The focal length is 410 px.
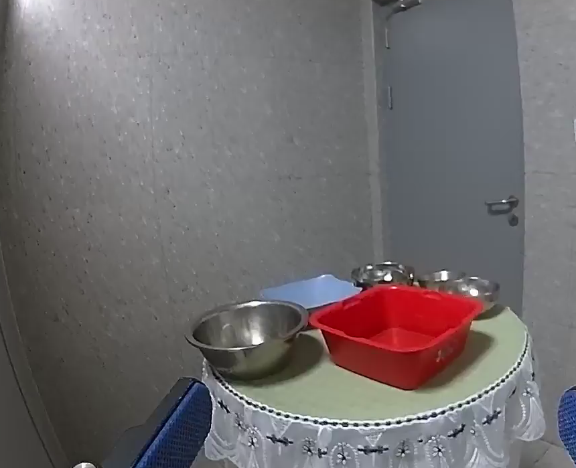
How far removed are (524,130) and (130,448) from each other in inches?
72.83

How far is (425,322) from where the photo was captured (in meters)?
0.704

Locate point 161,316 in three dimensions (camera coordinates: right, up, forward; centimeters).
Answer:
(-58.1, -35.5, 180.9)

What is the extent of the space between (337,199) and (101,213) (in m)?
1.240

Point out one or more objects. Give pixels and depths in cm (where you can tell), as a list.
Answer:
- red plastic basin [396,333]: 74.6 cm
- small round table [315,387]: 60.1 cm
- light blue plate [309,293]
- large steel bowl [248,335]
- grey door [449,118]: 193.7 cm

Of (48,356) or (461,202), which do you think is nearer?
(48,356)

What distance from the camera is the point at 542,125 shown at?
4.779 feet

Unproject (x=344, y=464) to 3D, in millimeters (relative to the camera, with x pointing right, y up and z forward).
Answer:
(64, -310, 504)

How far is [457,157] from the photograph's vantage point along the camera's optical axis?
193.8cm

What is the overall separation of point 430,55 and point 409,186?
738 millimetres

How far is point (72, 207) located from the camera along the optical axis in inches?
62.28

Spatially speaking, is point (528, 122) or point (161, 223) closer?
point (528, 122)

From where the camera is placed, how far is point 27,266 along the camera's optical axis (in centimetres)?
149.1

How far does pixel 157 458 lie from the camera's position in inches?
3.26

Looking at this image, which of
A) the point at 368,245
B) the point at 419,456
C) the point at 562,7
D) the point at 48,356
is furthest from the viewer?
the point at 368,245

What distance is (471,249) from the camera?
75.85 inches

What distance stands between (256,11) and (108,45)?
0.768 m

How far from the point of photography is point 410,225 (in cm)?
227.5
